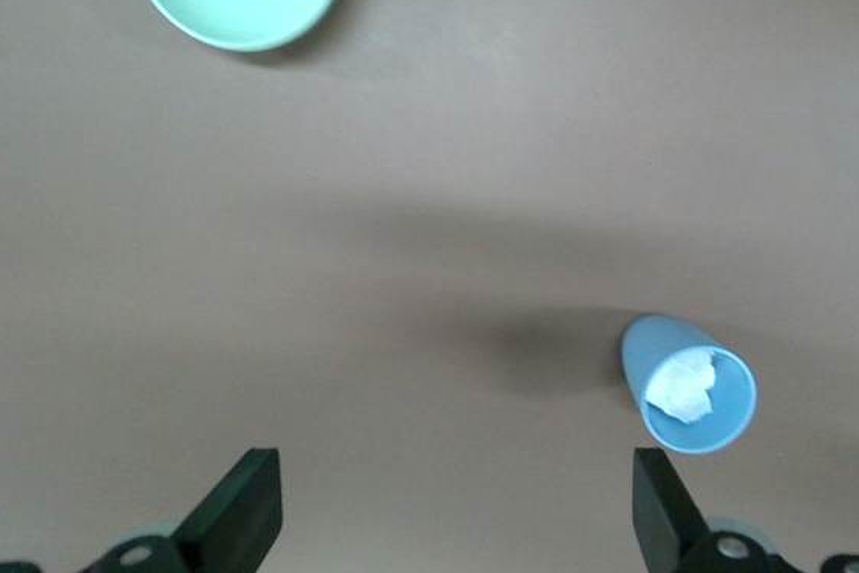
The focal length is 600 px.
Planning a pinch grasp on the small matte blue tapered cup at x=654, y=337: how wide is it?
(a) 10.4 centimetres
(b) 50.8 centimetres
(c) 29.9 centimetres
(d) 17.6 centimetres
(a)

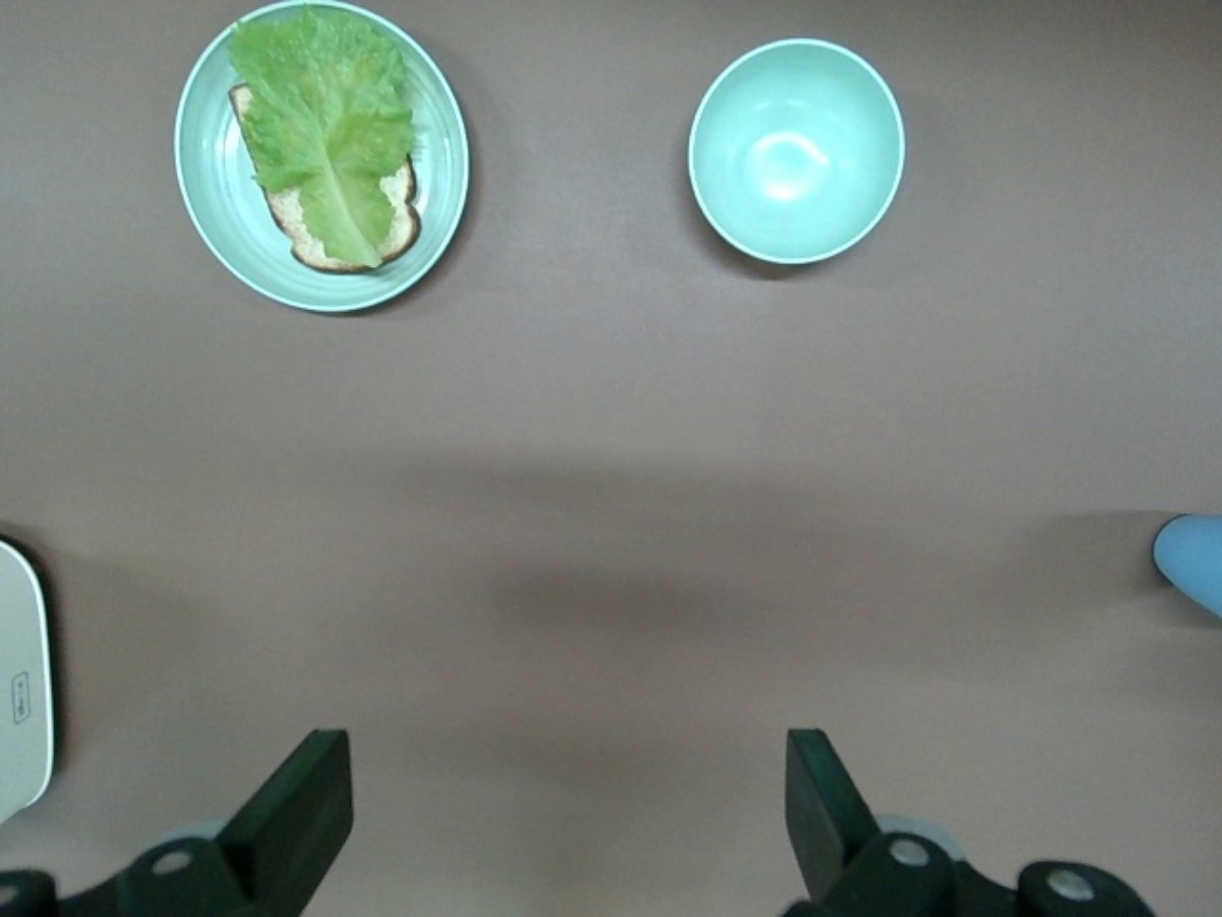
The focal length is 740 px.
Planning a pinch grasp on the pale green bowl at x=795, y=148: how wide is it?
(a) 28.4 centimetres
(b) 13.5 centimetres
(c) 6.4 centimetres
(b)

